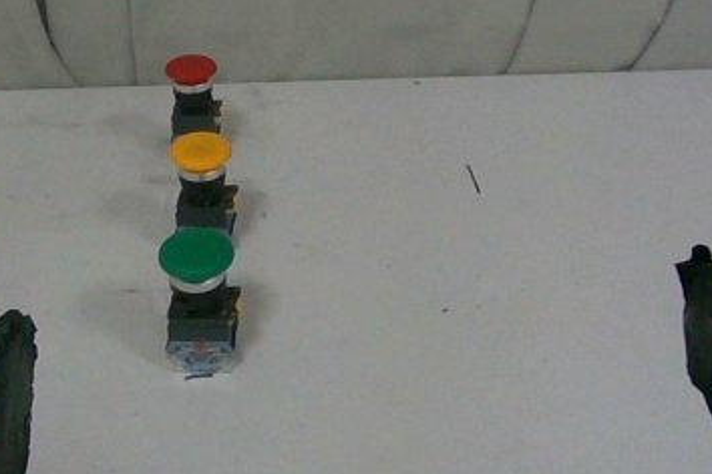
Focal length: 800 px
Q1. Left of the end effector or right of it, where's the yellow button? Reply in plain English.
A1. Relative to the gripper, the yellow button is on the left.

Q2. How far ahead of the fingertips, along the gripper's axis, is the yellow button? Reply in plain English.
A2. The axial distance from the jaws to the yellow button is 33.1 cm.

